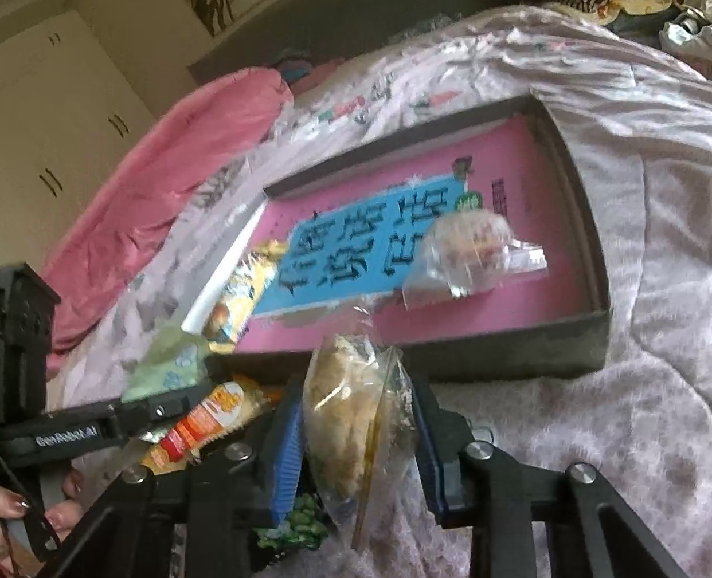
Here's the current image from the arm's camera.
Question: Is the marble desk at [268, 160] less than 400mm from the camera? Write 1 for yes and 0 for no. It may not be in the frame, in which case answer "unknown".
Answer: unknown

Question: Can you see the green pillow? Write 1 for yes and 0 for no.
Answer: 0

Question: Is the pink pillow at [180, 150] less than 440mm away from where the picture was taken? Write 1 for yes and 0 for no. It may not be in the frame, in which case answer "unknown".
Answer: 0

